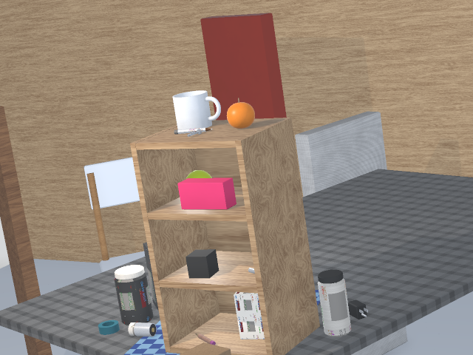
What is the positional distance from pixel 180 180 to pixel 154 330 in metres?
0.385

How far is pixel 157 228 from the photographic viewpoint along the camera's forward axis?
98.83 inches

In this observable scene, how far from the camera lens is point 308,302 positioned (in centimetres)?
253.1

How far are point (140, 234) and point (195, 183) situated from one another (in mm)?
3418

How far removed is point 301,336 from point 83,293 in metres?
0.829

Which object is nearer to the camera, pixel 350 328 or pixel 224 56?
pixel 350 328

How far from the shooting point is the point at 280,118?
2476 millimetres

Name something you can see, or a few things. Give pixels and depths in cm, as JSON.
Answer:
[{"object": "battery", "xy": [142, 329], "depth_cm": 266.6}, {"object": "charger", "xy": [357, 309], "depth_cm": 257.8}]

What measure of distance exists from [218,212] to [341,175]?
1664 millimetres

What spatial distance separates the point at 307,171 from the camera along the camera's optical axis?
3.914 metres

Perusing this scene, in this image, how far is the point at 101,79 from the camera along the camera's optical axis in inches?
223.17

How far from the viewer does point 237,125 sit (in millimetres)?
2403

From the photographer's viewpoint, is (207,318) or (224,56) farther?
(224,56)

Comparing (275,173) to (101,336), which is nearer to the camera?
(275,173)

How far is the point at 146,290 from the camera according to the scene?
9.087 ft

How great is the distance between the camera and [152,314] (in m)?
2.795

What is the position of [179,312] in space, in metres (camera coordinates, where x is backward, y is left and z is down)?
(-2.582, 0.133, 0.318)

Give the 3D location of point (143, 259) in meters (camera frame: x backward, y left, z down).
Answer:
(-3.335, 0.285, 0.251)
